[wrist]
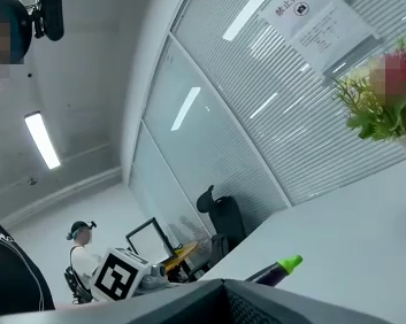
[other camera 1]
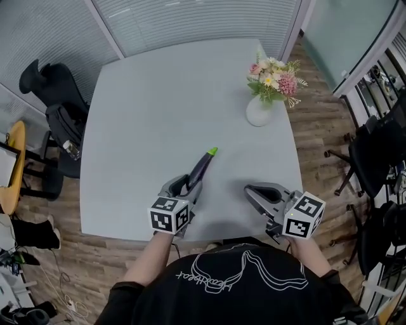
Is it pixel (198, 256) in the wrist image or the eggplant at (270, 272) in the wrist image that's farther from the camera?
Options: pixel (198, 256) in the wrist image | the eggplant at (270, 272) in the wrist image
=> pixel (198, 256) in the wrist image
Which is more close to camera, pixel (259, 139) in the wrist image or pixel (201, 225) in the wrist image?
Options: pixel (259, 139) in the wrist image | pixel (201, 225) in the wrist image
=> pixel (259, 139) in the wrist image
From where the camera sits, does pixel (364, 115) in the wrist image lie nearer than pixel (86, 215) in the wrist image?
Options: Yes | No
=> Yes
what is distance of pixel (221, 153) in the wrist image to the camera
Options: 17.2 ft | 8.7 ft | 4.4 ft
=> 4.4 ft
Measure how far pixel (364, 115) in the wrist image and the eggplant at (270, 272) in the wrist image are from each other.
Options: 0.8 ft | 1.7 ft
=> 0.8 ft
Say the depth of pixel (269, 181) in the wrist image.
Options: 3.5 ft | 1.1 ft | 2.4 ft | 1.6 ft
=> 3.5 ft
